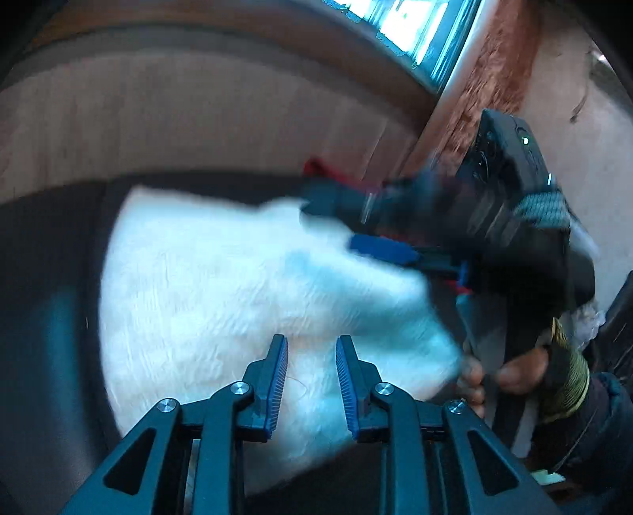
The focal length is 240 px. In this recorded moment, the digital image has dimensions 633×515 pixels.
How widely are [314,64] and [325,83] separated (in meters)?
0.060

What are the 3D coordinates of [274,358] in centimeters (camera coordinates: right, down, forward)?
(-1.9, 4.1, 10.8)

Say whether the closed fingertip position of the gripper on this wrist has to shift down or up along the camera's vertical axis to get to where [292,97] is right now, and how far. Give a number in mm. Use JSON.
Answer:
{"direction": "up", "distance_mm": 426}

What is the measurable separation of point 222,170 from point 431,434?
1.697 ft

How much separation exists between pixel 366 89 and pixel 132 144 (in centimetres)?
57.8

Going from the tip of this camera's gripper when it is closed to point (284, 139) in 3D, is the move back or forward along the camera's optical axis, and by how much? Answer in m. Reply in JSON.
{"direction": "forward", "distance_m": 0.382}

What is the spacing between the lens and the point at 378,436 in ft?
0.227

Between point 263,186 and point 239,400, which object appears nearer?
point 239,400

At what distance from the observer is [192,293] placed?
16.0 centimetres

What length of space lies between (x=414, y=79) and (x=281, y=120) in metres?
0.470

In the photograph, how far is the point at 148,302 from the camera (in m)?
0.146

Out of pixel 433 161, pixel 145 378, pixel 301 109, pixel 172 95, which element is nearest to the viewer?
pixel 145 378

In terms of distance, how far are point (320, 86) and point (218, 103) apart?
24.3 centimetres

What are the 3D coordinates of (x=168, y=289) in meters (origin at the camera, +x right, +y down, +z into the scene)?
(-0.108, 0.014, 0.157)

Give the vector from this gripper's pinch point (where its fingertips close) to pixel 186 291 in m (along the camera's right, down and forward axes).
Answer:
(-0.093, -0.020, 0.030)

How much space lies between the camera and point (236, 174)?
0.455 metres

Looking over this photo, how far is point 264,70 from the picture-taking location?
1.208 feet

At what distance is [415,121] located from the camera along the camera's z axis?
0.672 meters

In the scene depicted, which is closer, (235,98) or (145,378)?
(145,378)

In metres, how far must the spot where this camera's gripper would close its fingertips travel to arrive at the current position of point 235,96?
0.490

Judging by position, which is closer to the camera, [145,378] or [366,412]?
[366,412]

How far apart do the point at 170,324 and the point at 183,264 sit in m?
0.054

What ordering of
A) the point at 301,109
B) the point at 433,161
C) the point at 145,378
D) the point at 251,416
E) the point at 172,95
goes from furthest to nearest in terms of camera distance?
the point at 433,161, the point at 301,109, the point at 172,95, the point at 145,378, the point at 251,416

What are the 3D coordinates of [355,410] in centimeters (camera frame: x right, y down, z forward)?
(1.5, 5.1, 7.8)

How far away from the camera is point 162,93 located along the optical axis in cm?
29.2

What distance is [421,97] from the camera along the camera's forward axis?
23.71 inches

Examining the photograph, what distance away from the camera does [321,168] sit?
595mm
